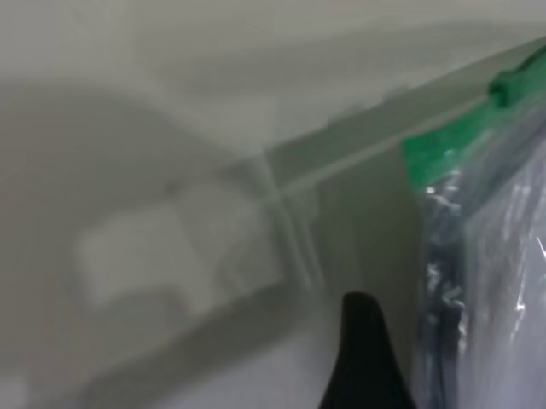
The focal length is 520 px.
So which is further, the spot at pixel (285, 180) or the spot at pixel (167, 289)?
the spot at pixel (285, 180)
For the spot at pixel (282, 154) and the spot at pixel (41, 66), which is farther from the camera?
the spot at pixel (282, 154)
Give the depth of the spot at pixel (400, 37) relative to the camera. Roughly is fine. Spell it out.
nineteen centimetres
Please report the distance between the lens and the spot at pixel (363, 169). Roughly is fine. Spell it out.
eighteen centimetres
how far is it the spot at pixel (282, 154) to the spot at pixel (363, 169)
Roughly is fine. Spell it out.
three centimetres
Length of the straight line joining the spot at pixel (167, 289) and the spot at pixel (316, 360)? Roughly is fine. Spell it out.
five centimetres
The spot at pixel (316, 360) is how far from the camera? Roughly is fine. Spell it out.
sixteen centimetres
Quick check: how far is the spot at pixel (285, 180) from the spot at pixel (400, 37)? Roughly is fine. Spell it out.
seven centimetres
